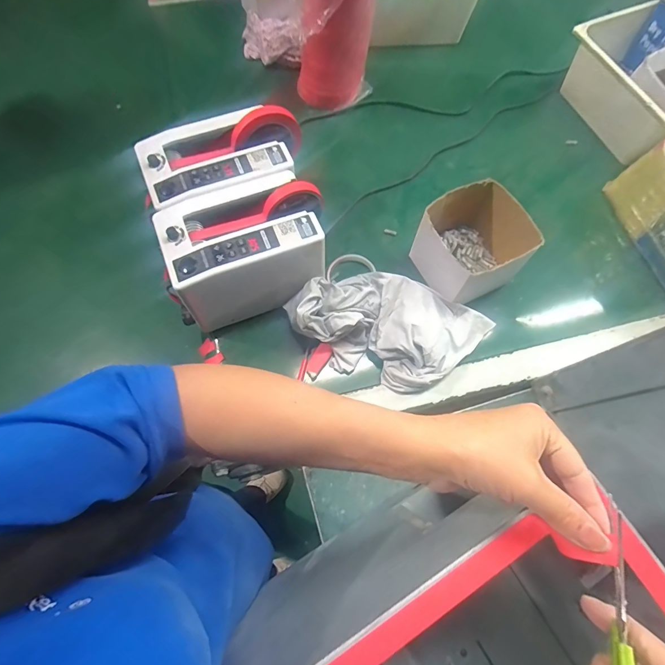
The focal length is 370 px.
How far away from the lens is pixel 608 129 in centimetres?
71.2

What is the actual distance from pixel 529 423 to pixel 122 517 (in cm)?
26.5

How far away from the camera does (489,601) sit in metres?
0.487

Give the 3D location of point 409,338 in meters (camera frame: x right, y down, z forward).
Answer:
(0.110, 0.009, 0.526)

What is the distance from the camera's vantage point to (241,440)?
0.234 metres

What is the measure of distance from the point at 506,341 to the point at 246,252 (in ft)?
1.372

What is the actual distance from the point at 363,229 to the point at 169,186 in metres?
0.320

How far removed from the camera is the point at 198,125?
568 mm

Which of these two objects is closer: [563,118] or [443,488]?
[443,488]

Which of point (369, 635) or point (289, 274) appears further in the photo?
point (289, 274)

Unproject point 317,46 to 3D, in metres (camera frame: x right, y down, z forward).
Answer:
(-0.026, -0.505, 0.659)

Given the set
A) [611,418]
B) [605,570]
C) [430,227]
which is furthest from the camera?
[430,227]

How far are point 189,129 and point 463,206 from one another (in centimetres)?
43.9

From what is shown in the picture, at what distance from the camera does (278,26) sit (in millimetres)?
794

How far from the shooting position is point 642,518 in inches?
16.66

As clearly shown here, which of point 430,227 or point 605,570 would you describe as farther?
point 430,227

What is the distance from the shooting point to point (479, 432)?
20.2 cm

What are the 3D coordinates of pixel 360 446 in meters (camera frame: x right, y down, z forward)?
(0.016, 0.067, 0.217)

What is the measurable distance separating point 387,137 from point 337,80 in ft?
0.474

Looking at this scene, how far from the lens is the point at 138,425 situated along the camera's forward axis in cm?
23.2

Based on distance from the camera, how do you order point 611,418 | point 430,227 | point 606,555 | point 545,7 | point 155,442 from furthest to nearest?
point 545,7 > point 430,227 > point 611,418 > point 155,442 > point 606,555

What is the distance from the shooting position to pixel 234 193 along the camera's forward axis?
53.1 cm

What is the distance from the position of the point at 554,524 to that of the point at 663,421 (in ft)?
0.964
